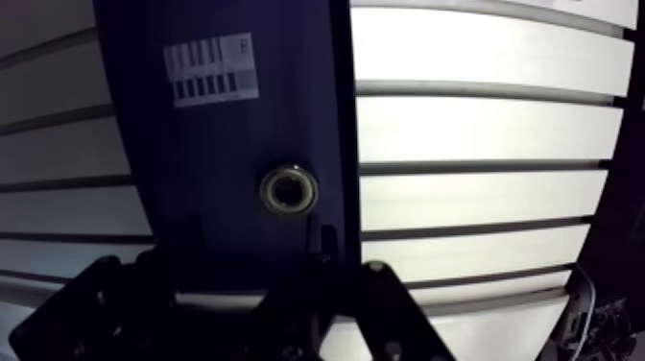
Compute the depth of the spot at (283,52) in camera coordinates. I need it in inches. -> In this image, the depth of the spot at (283,52) is roughly 7.1 in.
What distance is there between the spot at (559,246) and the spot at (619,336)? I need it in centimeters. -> The estimated distance from the spot at (619,336) to the spot at (559,246) is 214.3 cm.
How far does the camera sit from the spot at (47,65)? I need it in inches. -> In camera coordinates, the spot at (47,65) has a depth of 7.2 in.
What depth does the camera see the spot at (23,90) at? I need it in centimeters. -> The range from the camera to the spot at (23,90) is 19.0 cm.
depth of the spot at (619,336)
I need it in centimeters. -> In camera coordinates, the spot at (619,336) has a depth of 148.3 cm.
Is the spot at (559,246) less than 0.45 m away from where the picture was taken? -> Yes.
